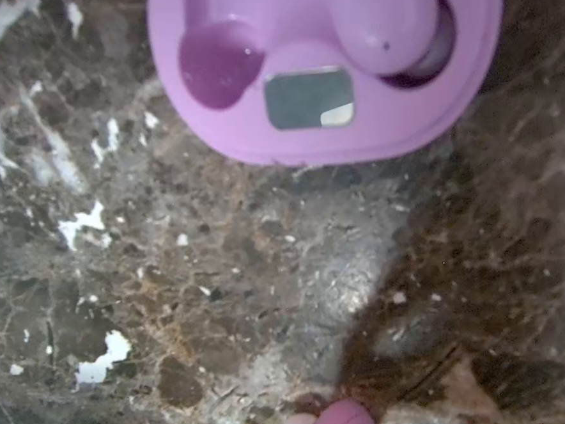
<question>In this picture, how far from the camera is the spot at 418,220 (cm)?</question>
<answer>8.7</answer>
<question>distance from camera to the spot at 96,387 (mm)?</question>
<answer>153</answer>
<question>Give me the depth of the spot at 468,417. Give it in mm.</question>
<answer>94</answer>
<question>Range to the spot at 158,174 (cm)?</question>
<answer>11.5</answer>
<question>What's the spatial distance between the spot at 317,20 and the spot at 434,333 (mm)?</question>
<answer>66</answer>
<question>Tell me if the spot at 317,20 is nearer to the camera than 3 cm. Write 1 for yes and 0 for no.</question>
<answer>0</answer>
